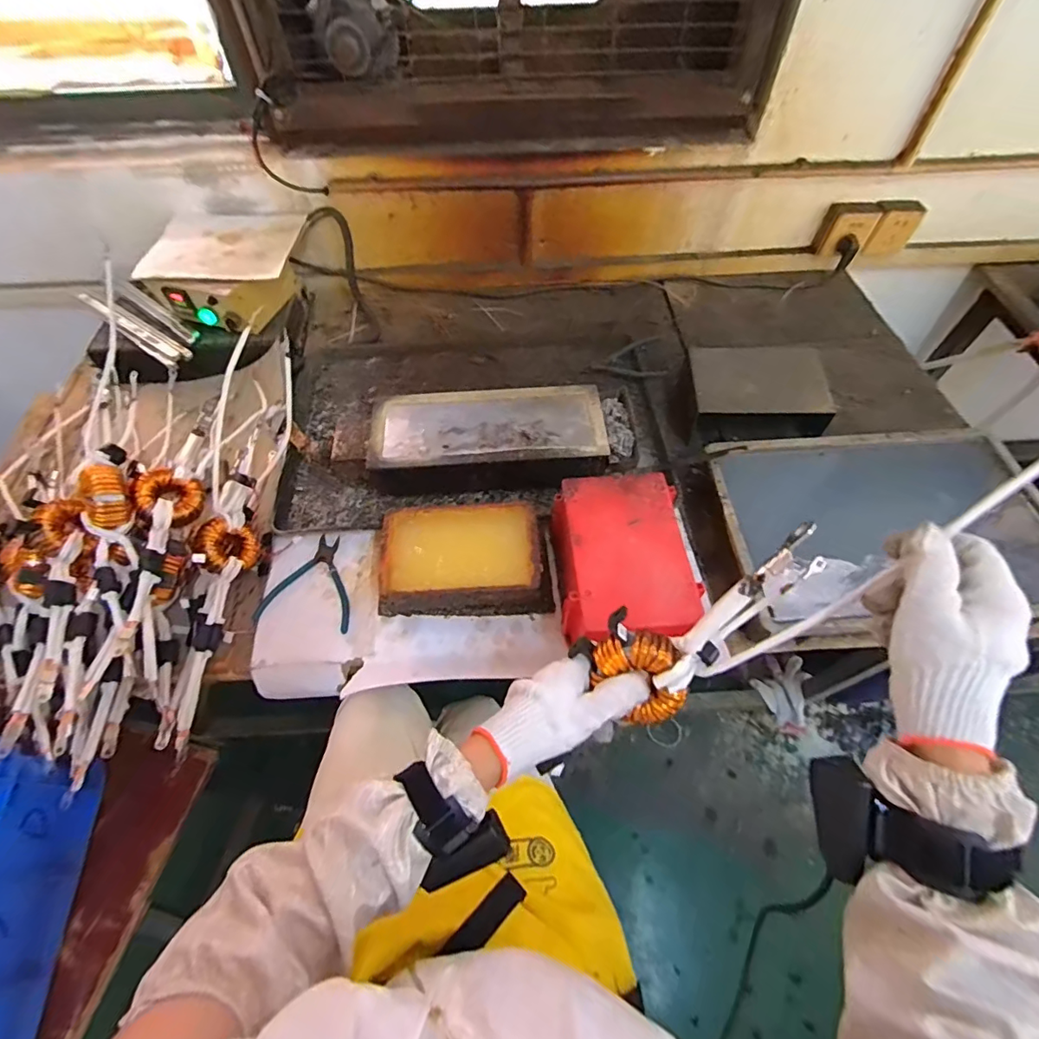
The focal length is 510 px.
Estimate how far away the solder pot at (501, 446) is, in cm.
77.4
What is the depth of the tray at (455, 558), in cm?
68.2
